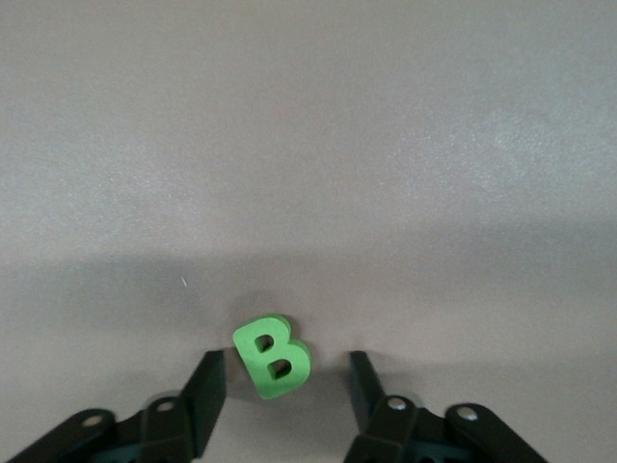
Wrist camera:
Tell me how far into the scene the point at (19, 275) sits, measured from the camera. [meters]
0.167
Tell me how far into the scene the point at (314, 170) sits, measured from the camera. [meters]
0.153
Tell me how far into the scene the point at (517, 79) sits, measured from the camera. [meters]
0.145
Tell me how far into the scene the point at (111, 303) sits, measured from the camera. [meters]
0.163
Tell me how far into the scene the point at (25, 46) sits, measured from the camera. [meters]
0.163
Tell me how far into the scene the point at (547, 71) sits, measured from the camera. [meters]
0.144
